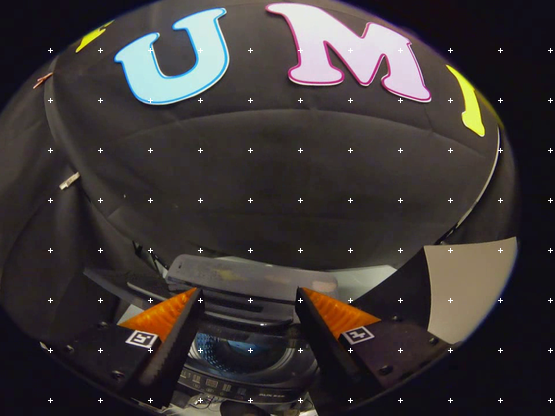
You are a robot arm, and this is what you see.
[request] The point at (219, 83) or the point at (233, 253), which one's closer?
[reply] point at (219, 83)
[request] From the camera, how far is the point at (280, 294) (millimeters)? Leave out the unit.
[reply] 286
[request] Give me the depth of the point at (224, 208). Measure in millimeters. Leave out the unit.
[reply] 610
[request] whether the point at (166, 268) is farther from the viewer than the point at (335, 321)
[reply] yes
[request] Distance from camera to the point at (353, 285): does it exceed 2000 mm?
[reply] no
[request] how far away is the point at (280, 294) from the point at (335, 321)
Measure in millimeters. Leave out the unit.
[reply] 216
